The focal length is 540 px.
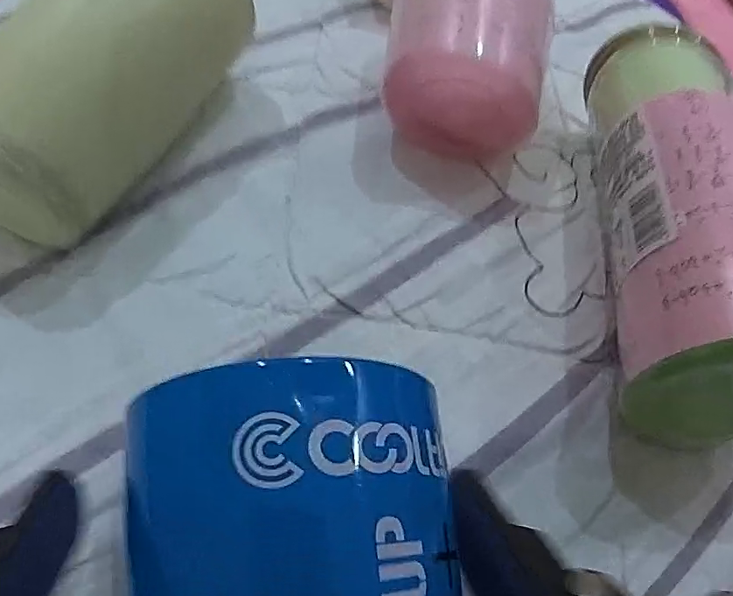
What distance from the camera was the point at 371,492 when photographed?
7.6 centimetres

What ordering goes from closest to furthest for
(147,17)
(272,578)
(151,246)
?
(272,578)
(147,17)
(151,246)

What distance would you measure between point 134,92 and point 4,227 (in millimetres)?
62

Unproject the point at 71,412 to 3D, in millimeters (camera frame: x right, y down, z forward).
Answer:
(-80, 31, 129)

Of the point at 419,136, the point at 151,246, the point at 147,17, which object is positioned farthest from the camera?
the point at 419,136

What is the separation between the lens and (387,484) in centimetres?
7.9

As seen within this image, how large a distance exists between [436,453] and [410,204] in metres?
0.105

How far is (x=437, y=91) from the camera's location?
16.3cm

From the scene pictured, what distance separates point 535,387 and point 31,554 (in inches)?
5.28

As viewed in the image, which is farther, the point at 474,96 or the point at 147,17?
the point at 474,96

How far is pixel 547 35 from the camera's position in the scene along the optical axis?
0.179 meters

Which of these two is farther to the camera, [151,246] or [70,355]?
[151,246]

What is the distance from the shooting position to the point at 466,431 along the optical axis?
0.467 feet

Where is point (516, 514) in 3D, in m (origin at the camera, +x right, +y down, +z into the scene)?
(0.042, 0.056, 0.132)

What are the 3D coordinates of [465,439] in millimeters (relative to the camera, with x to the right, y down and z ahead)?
(28, 37, 141)

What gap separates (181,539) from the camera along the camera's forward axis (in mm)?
72

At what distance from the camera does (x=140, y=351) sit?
141 mm

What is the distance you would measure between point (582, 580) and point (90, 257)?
15.8 cm

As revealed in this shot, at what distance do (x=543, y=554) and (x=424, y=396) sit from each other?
0.035 meters

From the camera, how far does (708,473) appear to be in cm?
14.2

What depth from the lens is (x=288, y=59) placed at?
212mm

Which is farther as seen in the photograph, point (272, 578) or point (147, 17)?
point (147, 17)

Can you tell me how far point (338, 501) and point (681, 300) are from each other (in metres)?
0.095
